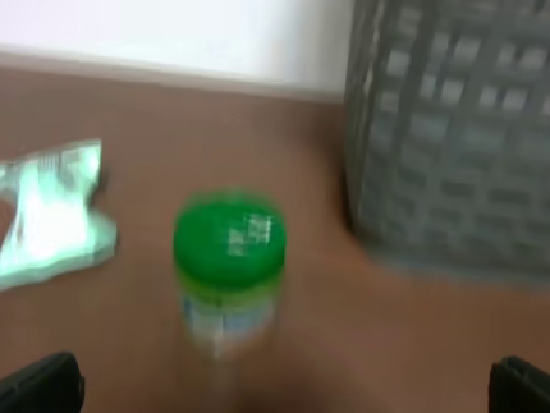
Rotate the picture 270 degrees clockwise. Does the green-lidded jar end up below or above the green packet located at 60,237? Answer: above
Would light from a torch held at the green packet located at 60,237 have to travel right or left across the picture to reach the green-lidded jar? Answer: right
